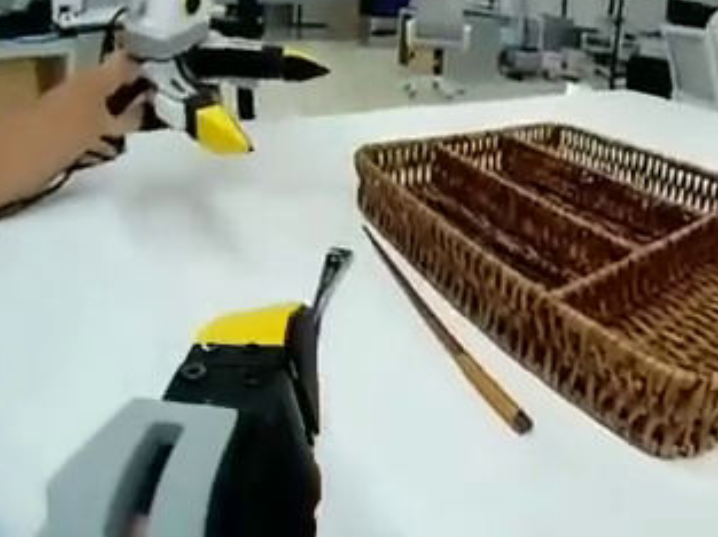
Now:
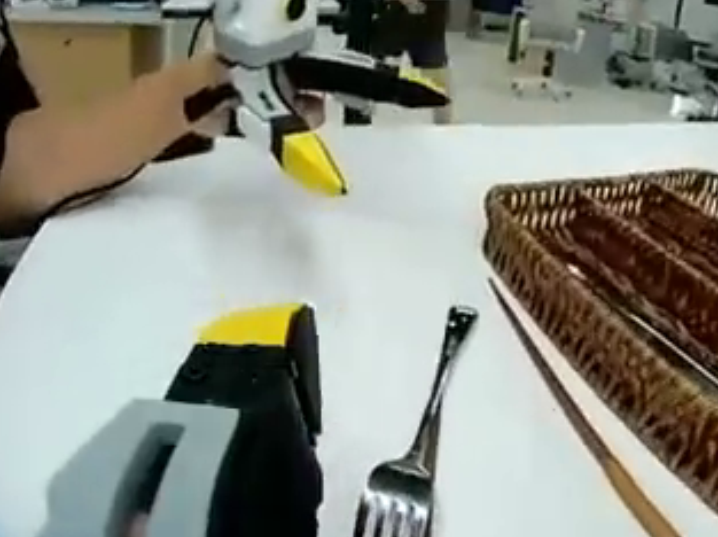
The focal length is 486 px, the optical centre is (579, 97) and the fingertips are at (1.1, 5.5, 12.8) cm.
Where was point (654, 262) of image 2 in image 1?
[502, 196]
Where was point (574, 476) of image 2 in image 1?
[432, 370]
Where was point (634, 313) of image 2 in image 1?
[489, 241]
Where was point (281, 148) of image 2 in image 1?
[194, 121]
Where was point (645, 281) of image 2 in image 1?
[498, 214]
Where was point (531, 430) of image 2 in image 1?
[395, 336]
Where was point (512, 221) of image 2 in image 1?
[381, 176]
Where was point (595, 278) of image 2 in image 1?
[457, 219]
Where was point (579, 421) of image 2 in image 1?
[436, 325]
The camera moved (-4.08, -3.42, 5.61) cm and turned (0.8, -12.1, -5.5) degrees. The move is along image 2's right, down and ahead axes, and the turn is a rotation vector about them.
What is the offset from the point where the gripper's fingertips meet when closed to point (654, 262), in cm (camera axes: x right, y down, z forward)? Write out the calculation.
In image 1: (502, 196)
Lens distortion: too large to triangulate
Depth by eye ≈ 32.1 cm
Right of the camera ≈ 5.2 cm
Down from the camera ≈ 11.5 cm
Offset = (right, down, depth) - fingertips = (5.2, 11.5, 32.1) - (1.1, 5.5, 12.8) = (4.1, 6.0, 19.3) cm
Between the fingers? no
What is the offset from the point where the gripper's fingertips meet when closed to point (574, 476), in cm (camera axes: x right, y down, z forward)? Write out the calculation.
In image 1: (432, 370)
Lens distortion: too large to triangulate
Depth by eye ≈ 17.6 cm
Right of the camera ≈ -0.2 cm
Down from the camera ≈ 17.7 cm
Offset = (right, down, depth) - fingertips = (-0.2, 17.7, 17.6) - (1.1, 5.5, 12.8) = (-1.3, 12.2, 4.8) cm
Between the fingers? no
